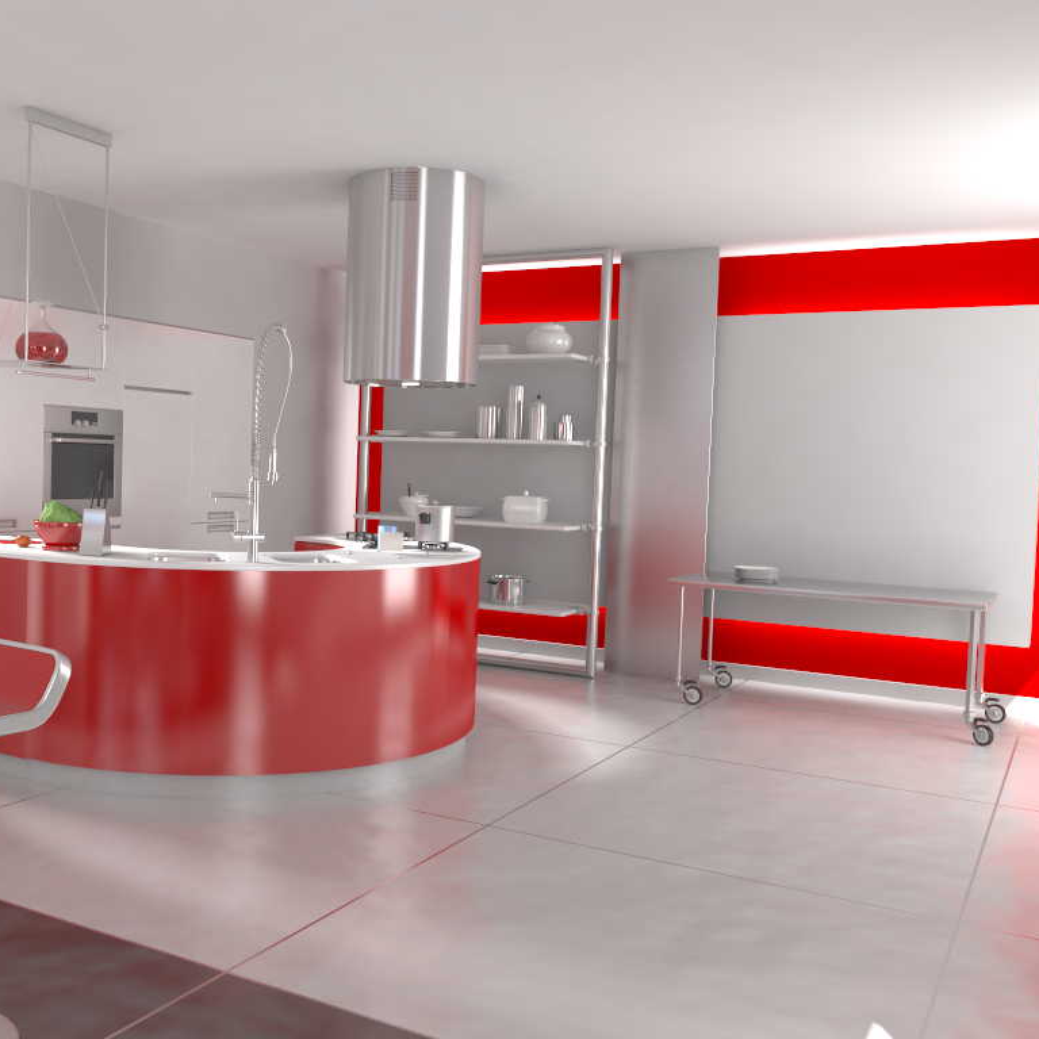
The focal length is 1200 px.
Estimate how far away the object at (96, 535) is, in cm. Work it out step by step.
Endpoints: (97, 508), (94, 556)
Physical size: about 18.7 cm
Size in the image = sqrt((97 - 94)^2 + (556 - 508)^2) = 48 px
Distance from the camera = focal length * physical size / size in the image = 1200 * 18.7 / 48 = 467.5 cm
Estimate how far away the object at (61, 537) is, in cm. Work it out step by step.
Endpoints: (35, 528), (82, 530)
Physical size: about 19.0 cm
Size in the image = sqrt((82 - 35)^2 + (530 - 528)^2) = 47 px
Distance from the camera = focal length * physical size / size in the image = 1200 * 19.0 / 47 = 485.1 cm
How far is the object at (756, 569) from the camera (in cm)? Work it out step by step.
Endpoints: (734, 569), (778, 571)
Physical size: about 24.5 cm
Size in the image = sqrt((778 - 734)^2 + (571 - 569)^2) = 44 px
Distance from the camera = focal length * physical size / size in the image = 1200 * 24.5 / 44 = 668.2 cm
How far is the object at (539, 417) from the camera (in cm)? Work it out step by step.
Endpoints: (538, 395), (538, 440)
Physical size: about 27.1 cm
Size in the image = 440 - 395 = 45 px
Distance from the camera = focal length * physical size / size in the image = 1200 * 27.1 / 45 = 722.7 cm
